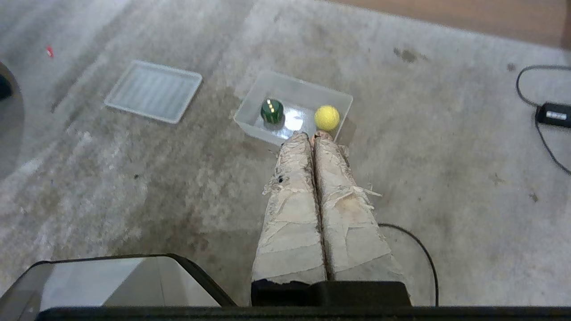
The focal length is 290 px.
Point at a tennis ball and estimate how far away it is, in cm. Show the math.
Position in the image: (326, 114)
Endpoints: (314, 118), (339, 118)
Apparent size = 339 - 314 = 25 px
Actual size ≈ 6.2 cm
Depth = focal length × actual size / apparent size = 290 × 6.2 / 25 = 71.9 cm
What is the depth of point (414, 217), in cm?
66.7
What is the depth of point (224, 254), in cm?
67.7
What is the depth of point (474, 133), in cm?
73.5
